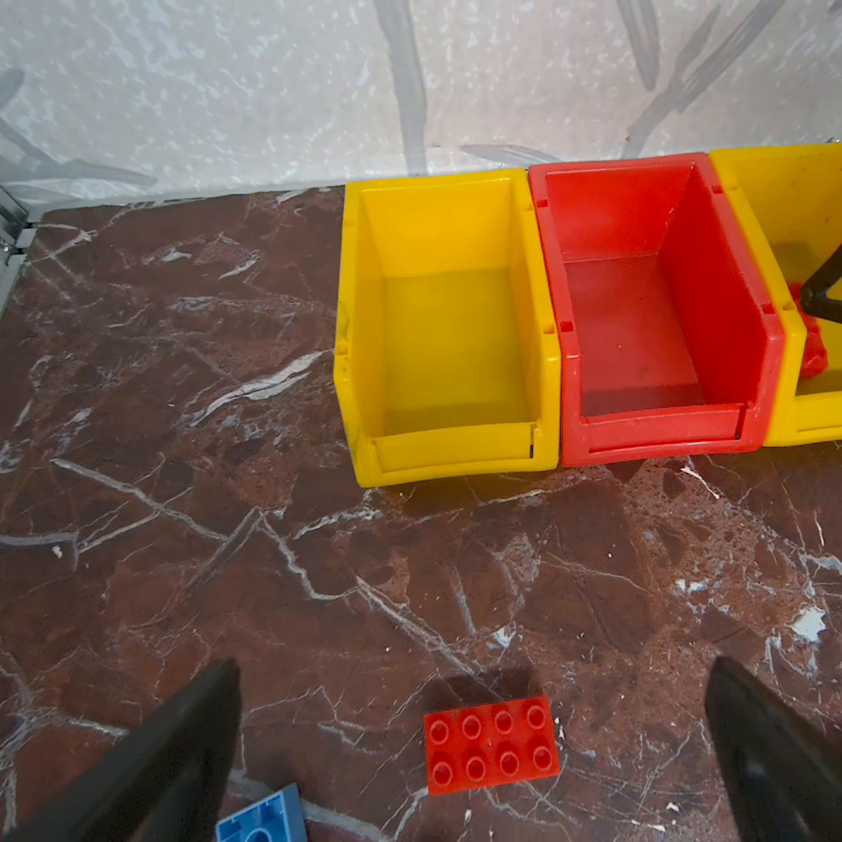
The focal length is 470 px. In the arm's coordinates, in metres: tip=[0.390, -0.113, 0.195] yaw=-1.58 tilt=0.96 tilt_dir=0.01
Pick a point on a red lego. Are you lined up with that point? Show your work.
Red lego: at (490, 744)
Going straight down, the gripper lands at: (477, 692)
Error right in the picture ≈ 0.006 m
Error up in the picture ≈ -0.021 m
Picture right, in the arm's axes = (cos(yaw), sin(yaw)) = (cos(-1.58), sin(-1.58)) = (-0.009, -1.000)
Picture up, in the arm's axes = (-sin(yaw), cos(yaw)) = (1.000, -0.009)
Move = error right * picture right + error up * picture up = 0.006 * (-0.009, -1.000) + (-0.021) * (1.000, -0.009) = (-0.021, -0.006) m
New position = tip + move = (0.390, -0.113) + (-0.021, -0.006) = (0.369, -0.119) m
Length of the move = sqrt((-0.021)^2 + (-0.006)^2) = 0.022 m
Lined up (within 0.02 m)? 0.022 >= 0.02, so no
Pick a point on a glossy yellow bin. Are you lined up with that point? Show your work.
Glossy yellow bin: at (799, 191)
Going straight down, the gripper lands at: (477, 692)
Error right in the picture ≈ 0.234 m
Error up in the picture ≈ 0.289 m
Picture right, in the arm's axes = (cos(yaw), sin(yaw)) = (cos(-1.58), sin(-1.58)) = (-0.009, -1.000)
Picture up, in the arm's axes = (-sin(yaw), cos(yaw)) = (1.000, -0.009)
Move = error right * picture right + error up * picture up = 0.234 * (-0.009, -1.000) + 0.289 * (1.000, -0.009) = (0.287, -0.237) m
New position = tip + move = (0.390, -0.113) + (0.287, -0.237) = (0.677, -0.350) m
Length of the move = sqrt(0.287^2 + (-0.237)^2) = 0.372 m
Lined up (within 0.02 m)? 0.372 >= 0.02, so no
